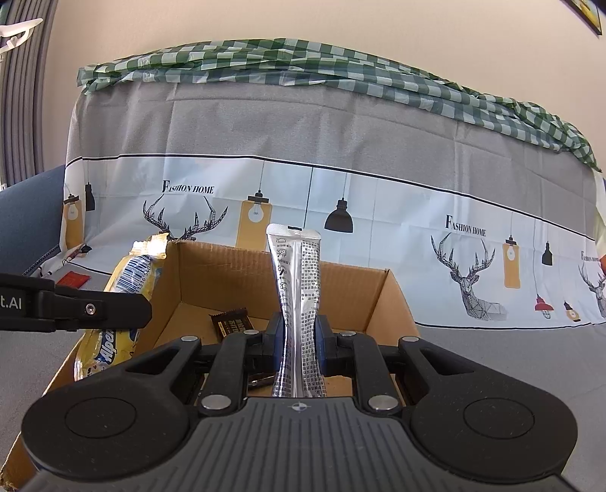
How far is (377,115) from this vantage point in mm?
522

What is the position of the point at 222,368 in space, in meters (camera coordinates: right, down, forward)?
(-0.021, 0.032, 0.072)

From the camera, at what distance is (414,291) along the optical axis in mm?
525

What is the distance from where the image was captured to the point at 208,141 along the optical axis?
0.526 meters

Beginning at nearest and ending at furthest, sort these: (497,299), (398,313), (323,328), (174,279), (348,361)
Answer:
1. (348,361)
2. (323,328)
3. (398,313)
4. (174,279)
5. (497,299)

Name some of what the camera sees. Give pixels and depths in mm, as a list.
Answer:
- yellow packet (129,276): 137 mm
- silver snack pouch (297,288): 135 mm
- green checked cloth (303,64): 484 mm

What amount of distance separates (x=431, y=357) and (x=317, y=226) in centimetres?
48.7

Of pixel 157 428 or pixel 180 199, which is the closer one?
pixel 157 428

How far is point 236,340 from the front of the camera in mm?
92

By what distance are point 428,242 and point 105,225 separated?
70.7 cm

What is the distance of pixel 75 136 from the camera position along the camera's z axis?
1.460 feet

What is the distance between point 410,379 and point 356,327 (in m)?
0.313

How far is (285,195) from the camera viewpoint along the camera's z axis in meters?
0.548

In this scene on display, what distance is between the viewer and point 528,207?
1.832 feet

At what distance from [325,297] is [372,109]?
40.8 cm

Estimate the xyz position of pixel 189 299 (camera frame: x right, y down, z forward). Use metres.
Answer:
(-0.154, 0.063, 0.372)

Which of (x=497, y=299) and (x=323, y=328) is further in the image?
(x=497, y=299)

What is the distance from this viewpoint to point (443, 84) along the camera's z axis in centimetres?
51.9
